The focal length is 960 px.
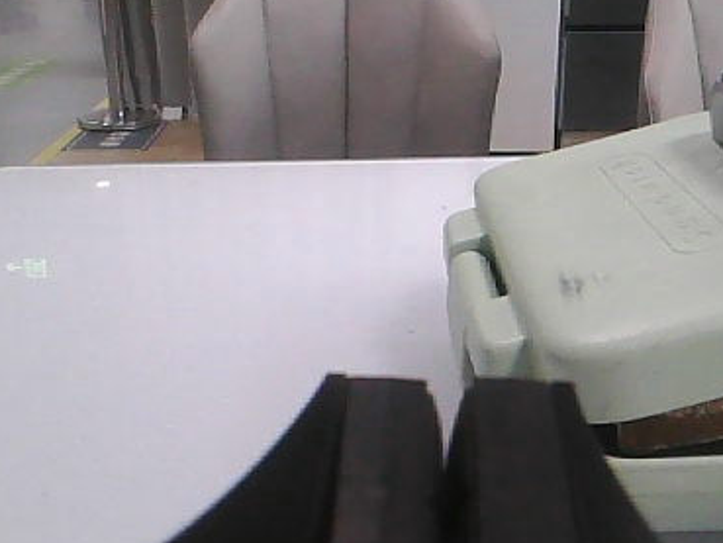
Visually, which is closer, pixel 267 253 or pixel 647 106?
pixel 267 253

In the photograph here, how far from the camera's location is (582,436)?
0.101m

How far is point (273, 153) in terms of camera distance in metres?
1.620

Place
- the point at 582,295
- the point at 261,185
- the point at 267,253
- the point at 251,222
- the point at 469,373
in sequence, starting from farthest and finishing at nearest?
the point at 261,185
the point at 251,222
the point at 267,253
the point at 469,373
the point at 582,295

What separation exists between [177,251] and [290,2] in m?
0.954

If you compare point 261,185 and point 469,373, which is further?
point 261,185

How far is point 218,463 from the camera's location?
470mm

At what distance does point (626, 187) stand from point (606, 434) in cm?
15.3

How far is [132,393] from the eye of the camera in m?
0.535

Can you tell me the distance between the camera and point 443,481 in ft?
0.321

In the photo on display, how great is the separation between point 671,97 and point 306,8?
2.070 feet

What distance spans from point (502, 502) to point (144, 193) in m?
0.798

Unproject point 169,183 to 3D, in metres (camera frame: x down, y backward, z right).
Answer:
(-0.079, -0.877, -0.171)

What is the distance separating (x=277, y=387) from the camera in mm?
535

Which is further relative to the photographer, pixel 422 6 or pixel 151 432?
pixel 422 6

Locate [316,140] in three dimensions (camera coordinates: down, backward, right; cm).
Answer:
(-22.3, -163.8, -7.6)

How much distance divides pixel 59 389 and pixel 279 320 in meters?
0.135

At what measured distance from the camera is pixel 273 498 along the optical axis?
0.088 meters

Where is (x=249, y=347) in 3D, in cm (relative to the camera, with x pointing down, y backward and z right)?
(4.5, -58.0, -6.5)

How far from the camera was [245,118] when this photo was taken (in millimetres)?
1564

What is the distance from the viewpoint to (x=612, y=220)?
1.434 feet

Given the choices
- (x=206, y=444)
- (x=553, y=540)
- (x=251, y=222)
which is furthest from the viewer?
(x=251, y=222)

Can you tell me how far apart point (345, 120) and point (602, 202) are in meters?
1.213
